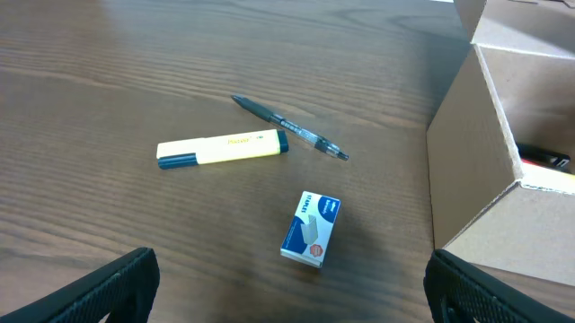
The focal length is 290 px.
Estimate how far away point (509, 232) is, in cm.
17.1
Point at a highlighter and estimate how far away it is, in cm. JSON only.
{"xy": [258, 144], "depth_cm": 26.7}
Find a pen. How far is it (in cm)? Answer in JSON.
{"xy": [322, 144], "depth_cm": 27.9}
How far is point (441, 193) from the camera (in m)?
0.228
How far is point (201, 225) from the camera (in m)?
0.230
